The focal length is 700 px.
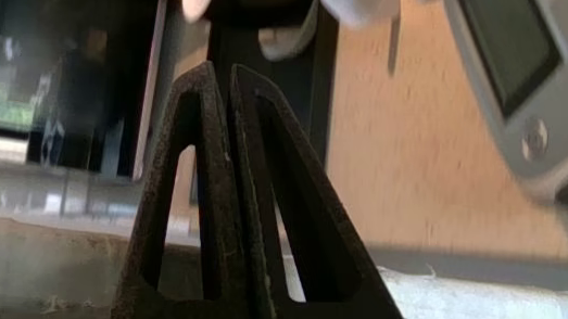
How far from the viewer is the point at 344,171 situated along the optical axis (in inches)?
20.35

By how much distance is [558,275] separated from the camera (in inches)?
13.76

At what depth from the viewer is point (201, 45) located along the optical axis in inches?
31.76

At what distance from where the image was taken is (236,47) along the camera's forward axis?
2.340 feet

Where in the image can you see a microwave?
(42,33)
